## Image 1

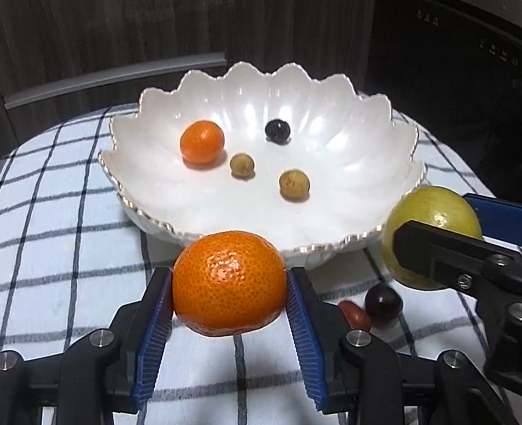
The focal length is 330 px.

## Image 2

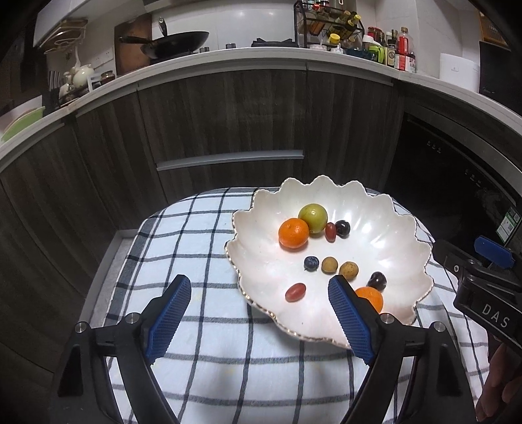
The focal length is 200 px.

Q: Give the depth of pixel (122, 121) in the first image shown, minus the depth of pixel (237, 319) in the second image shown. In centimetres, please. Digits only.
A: 6.6
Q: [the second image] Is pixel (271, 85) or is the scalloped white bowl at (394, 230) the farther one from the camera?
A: pixel (271, 85)
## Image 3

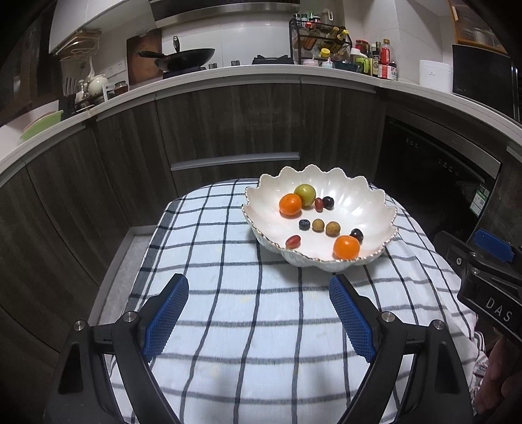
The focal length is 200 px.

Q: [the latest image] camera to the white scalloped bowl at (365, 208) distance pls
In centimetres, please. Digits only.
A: 37.2
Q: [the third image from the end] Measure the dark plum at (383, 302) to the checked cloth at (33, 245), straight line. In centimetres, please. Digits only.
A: 29.2
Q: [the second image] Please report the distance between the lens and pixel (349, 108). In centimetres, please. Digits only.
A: 62.5
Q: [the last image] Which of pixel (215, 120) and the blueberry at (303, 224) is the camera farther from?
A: pixel (215, 120)
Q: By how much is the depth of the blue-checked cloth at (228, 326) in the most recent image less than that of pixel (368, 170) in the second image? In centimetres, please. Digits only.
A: 56.0
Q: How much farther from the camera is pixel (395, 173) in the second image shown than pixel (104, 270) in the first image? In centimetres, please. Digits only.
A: 46.6
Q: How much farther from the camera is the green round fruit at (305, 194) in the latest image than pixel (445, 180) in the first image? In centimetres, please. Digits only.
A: 6.7
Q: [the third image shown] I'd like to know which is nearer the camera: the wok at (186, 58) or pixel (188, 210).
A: pixel (188, 210)
